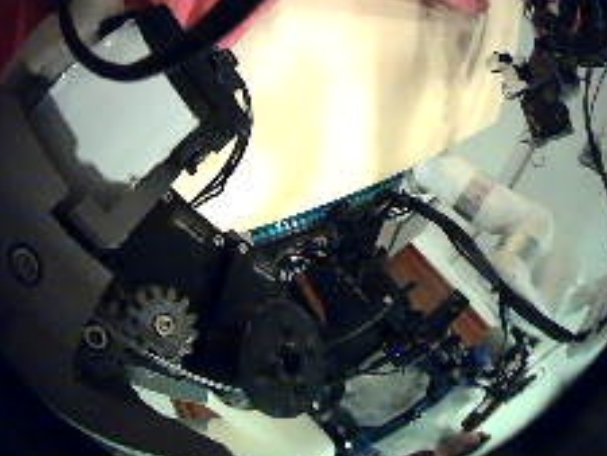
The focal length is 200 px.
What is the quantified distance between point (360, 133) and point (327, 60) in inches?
3.63

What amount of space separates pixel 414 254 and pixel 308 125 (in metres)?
1.68

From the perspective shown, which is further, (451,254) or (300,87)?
(451,254)

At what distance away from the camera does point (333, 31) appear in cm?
9.9

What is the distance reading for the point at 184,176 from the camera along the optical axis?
0.15m

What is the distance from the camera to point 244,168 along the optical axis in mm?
169

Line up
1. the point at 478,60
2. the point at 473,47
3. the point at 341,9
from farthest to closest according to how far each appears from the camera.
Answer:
the point at 478,60 > the point at 473,47 > the point at 341,9

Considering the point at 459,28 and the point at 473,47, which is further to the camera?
the point at 473,47

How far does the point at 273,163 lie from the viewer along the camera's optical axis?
0.584ft

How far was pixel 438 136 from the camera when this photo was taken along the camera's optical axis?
283mm

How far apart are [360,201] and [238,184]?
0.885ft

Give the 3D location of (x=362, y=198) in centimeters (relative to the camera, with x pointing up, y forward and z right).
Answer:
(5.2, 39.2, 11.4)

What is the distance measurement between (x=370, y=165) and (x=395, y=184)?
194mm

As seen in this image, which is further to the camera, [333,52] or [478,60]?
[478,60]

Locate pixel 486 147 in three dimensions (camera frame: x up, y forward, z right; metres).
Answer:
(0.300, 0.798, 0.974)

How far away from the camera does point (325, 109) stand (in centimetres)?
15.4

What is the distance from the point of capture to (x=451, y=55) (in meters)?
0.16

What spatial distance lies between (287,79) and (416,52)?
0.15m

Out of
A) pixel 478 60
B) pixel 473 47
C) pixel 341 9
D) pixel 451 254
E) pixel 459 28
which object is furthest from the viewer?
pixel 451 254

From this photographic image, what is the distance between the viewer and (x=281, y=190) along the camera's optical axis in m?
0.21

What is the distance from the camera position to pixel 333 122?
0.556ft

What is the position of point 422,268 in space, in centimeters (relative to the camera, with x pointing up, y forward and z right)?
(-37.3, 150.6, 86.9)

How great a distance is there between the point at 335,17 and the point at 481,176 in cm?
37.5
